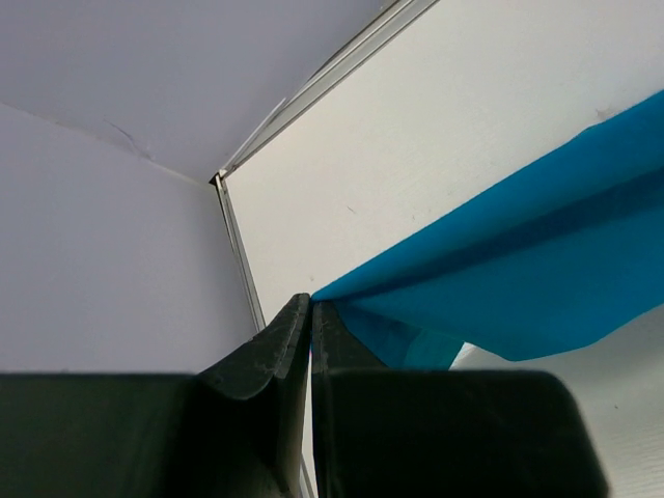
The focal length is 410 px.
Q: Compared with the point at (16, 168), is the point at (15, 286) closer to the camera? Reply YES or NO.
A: YES
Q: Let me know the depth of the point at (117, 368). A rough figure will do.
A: Approximately 0.44 meters.
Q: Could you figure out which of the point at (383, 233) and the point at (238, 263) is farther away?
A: I'd go with the point at (238, 263).
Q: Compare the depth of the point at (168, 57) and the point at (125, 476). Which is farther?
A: The point at (168, 57), I'd say.
